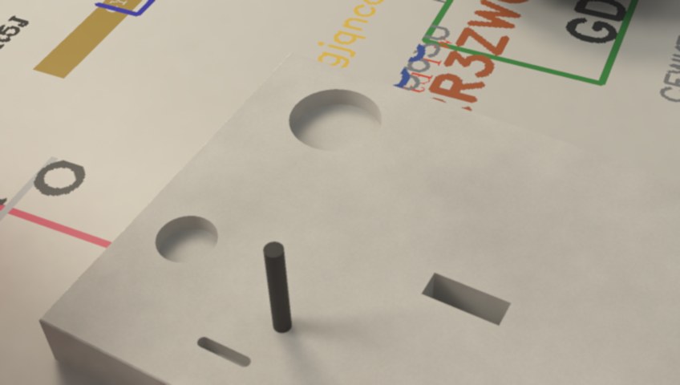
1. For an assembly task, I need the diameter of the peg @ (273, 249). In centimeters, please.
approximately 0.6 cm
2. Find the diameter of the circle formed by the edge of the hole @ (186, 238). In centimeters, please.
approximately 2.3 cm
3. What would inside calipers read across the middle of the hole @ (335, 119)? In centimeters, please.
approximately 3.8 cm
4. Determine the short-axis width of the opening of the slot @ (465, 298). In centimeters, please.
approximately 1.1 cm
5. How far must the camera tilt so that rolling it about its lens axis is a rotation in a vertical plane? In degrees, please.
approximately 46°
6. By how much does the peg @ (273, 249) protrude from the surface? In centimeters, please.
approximately 3.9 cm
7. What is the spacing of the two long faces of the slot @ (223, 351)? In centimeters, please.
approximately 0.4 cm
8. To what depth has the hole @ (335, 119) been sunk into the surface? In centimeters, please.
approximately 0.8 cm
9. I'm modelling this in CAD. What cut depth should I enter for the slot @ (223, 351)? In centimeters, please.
approximately 0.6 cm
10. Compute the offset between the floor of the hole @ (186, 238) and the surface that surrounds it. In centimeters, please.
approximately 0.7 cm
